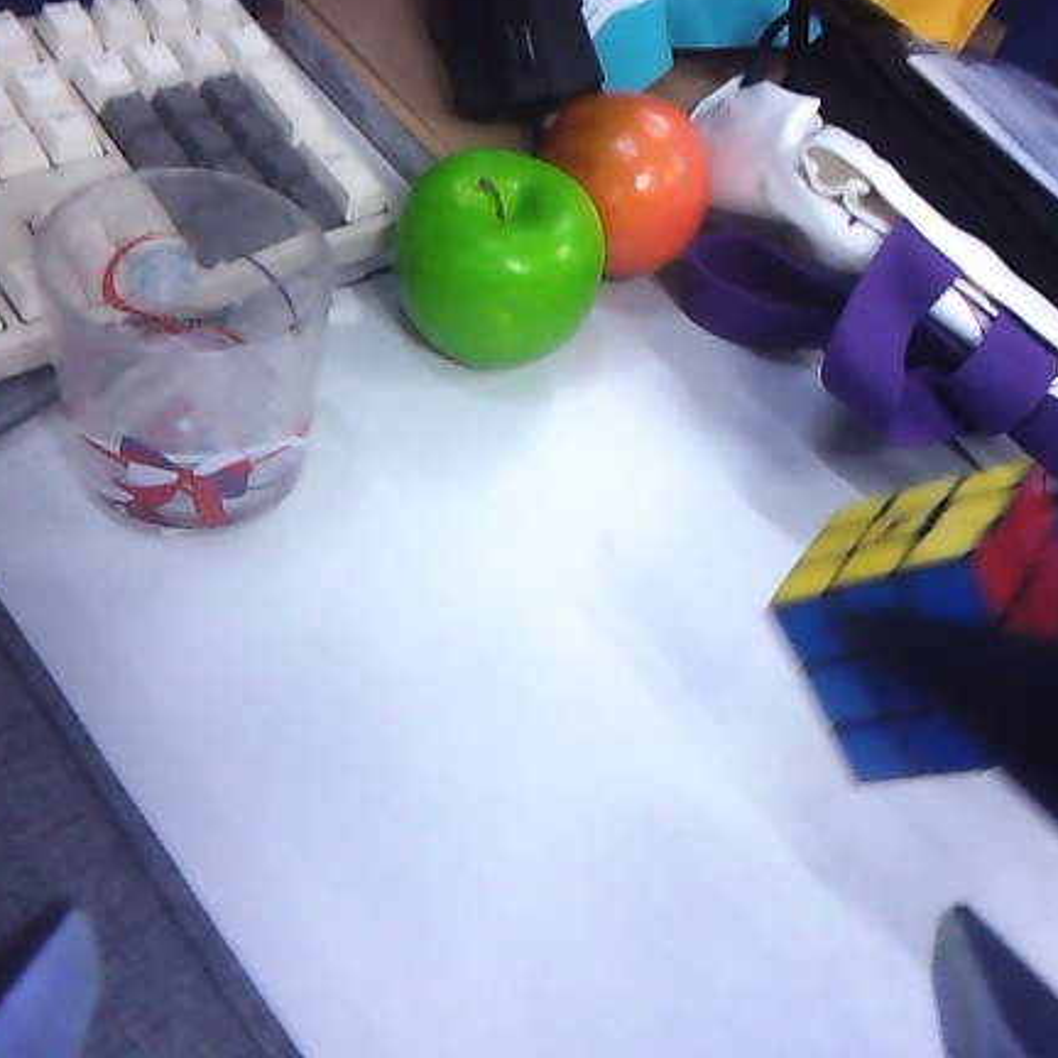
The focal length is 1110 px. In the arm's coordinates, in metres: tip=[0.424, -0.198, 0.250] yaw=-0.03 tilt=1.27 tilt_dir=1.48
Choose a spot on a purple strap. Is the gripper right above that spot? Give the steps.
Purple strap: pixel (745, 287)
Going straight down, the gripper lands: below the image
Error right in the image ~ 0.099 m
Error up in the image ~ 0.346 m
Image right, in the arm's axes = (cos(yaw), sin(yaw)) = (cos(-0.03), sin(-0.03)) = (1.000, -0.030)
Image up, in the arm's axes = (-sin(yaw), cos(yaw)) = (0.030, 1.000)
Move = error right * image right + error up * image up = 0.099 * (1.000, -0.030) + 0.346 * (0.030, 1.000) = (0.109, 0.343) m
Target = tip + move = (0.424, -0.198) + (0.109, 0.343) = (0.533, 0.145) m
Length of the move = sqrt(0.109**2 + 0.343**2) = 0.360 m
Lined up (within 0.02 m)? 0.360 >= 0.02, so no
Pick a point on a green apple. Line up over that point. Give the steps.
Green apple: pixel (500, 231)
Going straight down, the gripper lands: below the image
Error right in the image ~ -0.008 m
Error up in the image ~ 0.294 m
Image right, in the arm's axes = (cos(yaw), sin(yaw)) = (cos(-0.03), sin(-0.03)) = (1.000, -0.030)
Image up, in the arm's axes = (-sin(yaw), cos(yaw)) = (0.030, 1.000)
Move = error right * image right + error up * image up = -0.008 * (1.000, -0.030) + 0.294 * (0.030, 1.000) = (0.001, 0.294) m
Target = tip + move = (0.424, -0.198) + (0.001, 0.294) = (0.425, 0.096) m
Length of the move = sqrt(0.001**2 + 0.294**2) = 0.294 m
Lined up before moving (within 0.02 m)? 0.294 >= 0.02, so no
